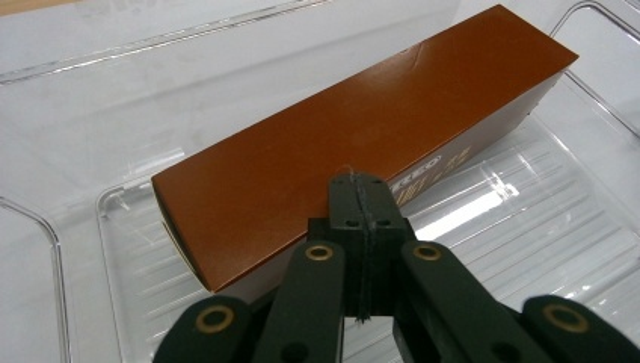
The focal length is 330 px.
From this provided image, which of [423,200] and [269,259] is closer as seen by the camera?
[269,259]

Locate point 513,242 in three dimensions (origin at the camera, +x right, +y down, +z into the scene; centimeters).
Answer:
(9.9, 3.2, 16.5)

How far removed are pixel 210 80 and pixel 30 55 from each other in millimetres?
126

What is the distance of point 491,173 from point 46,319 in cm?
23.1

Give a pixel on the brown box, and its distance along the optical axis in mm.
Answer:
[363,142], 113 mm

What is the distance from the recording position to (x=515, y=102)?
0.137 meters

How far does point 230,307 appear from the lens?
5.9 cm

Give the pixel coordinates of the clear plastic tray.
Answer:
(529,227)

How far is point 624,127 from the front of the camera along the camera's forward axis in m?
0.205

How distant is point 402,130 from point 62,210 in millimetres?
171

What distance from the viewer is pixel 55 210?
0.166m

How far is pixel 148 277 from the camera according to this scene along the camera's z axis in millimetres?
151

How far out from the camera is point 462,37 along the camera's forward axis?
157mm

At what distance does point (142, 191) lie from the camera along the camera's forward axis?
0.173 metres

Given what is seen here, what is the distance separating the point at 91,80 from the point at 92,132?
0.144 feet

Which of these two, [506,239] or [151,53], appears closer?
[506,239]

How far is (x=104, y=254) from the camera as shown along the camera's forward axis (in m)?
0.156

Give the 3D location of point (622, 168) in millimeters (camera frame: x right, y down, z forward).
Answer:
(178, -7, 189)

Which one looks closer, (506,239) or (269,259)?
(269,259)
